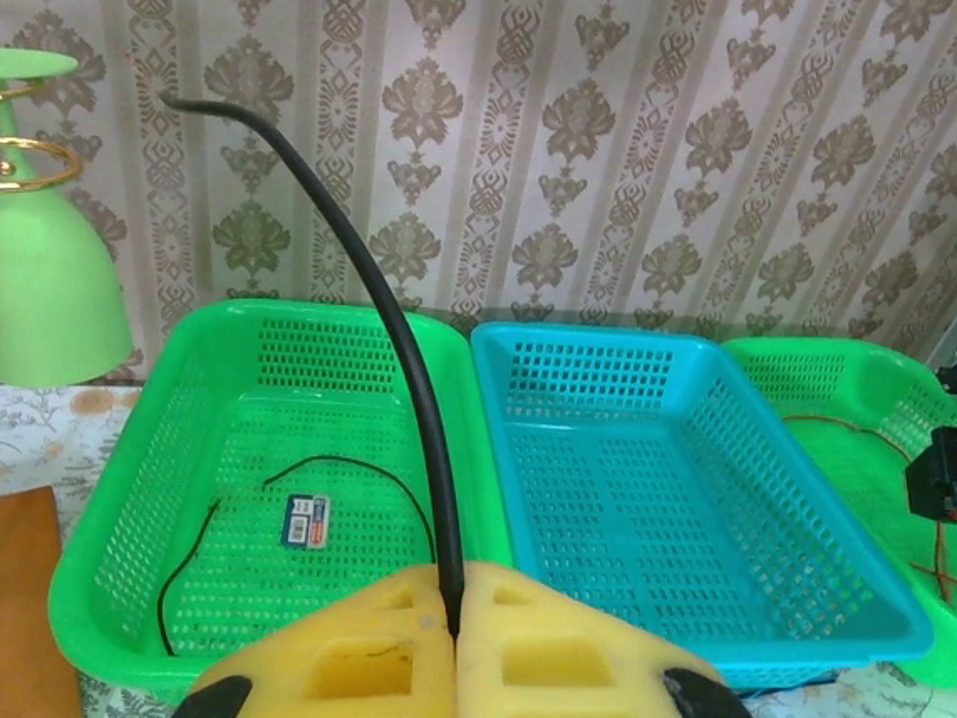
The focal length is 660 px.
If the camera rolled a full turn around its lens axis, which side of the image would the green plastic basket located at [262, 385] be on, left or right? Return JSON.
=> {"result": "left"}
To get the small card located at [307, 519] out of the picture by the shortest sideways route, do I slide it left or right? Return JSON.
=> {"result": "left"}
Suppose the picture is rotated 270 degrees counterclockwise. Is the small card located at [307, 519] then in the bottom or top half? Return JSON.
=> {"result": "top"}
